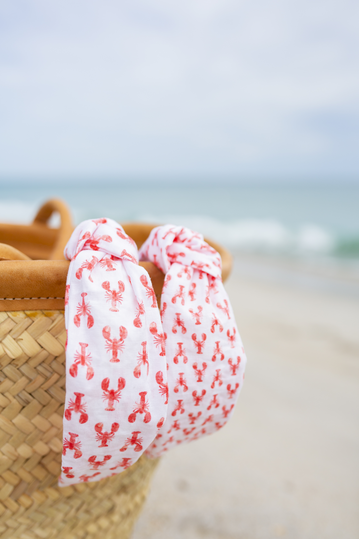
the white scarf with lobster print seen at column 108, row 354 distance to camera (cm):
46.9
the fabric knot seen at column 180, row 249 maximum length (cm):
8.0
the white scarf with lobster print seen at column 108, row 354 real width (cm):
8.5
